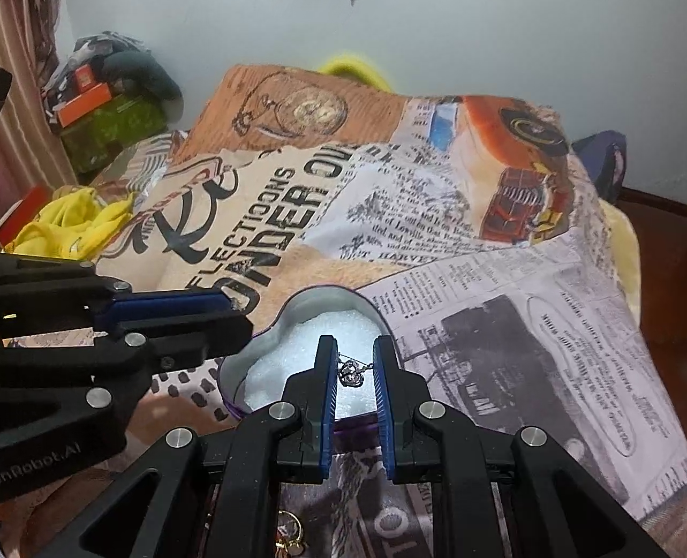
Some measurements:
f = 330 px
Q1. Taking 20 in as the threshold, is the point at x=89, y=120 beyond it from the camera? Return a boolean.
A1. True

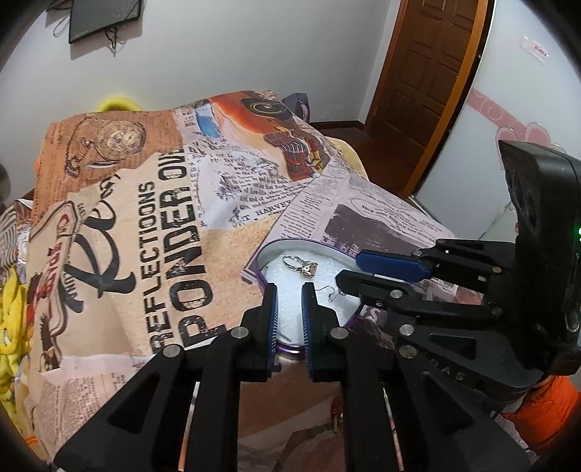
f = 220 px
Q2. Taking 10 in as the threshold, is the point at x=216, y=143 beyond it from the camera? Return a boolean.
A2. True

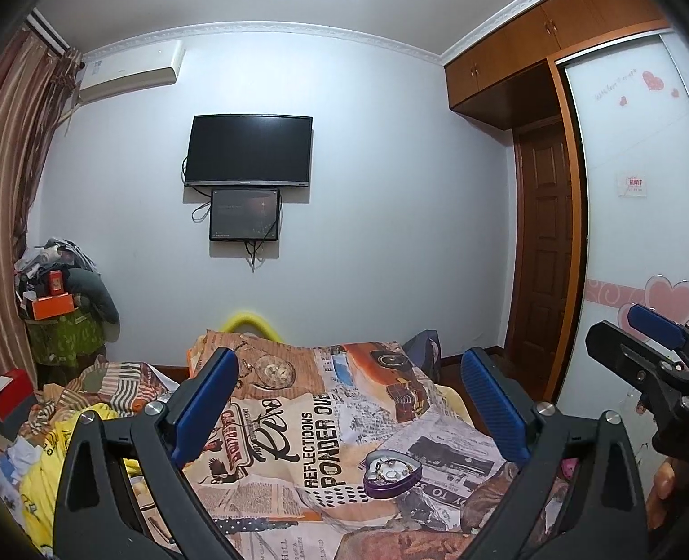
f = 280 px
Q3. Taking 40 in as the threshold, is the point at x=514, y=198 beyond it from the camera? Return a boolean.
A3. True

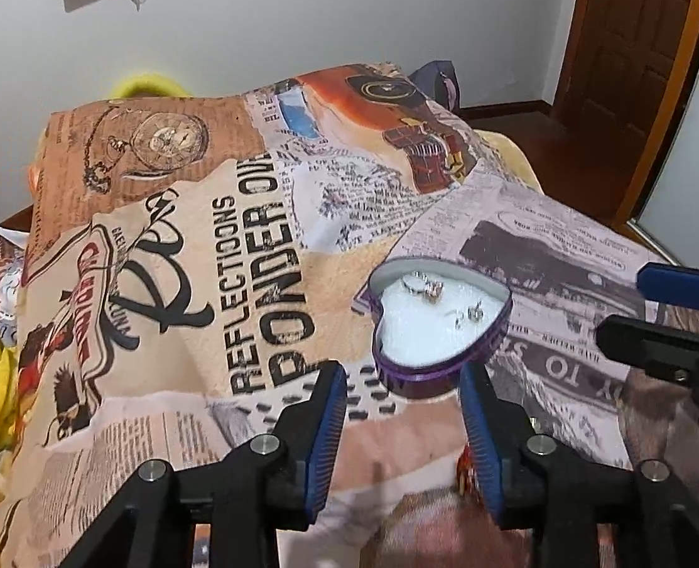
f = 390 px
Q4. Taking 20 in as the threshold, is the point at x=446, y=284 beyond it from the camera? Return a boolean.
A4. False

